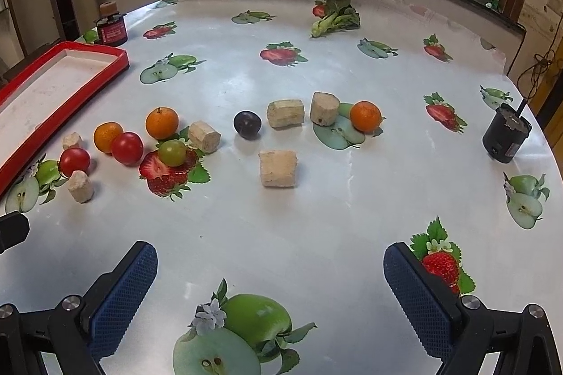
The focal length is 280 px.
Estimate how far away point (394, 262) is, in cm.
9.6
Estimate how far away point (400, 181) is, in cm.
25.6
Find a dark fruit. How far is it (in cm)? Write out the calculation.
Position in the image: (248, 124)
Endpoints: (235, 115), (258, 131)
Size in pixels = √((258 - 235)² + (131 - 115)²) = 28 px
True size ≈ 2.8 cm
Depth = focal length · true size / size in pixels = 280 · 2.8 / 28 = 28.0 cm
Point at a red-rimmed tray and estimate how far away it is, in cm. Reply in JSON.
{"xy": [41, 98], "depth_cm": 32.0}
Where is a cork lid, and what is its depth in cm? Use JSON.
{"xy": [108, 9], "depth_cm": 38.5}
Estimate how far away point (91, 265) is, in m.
0.181
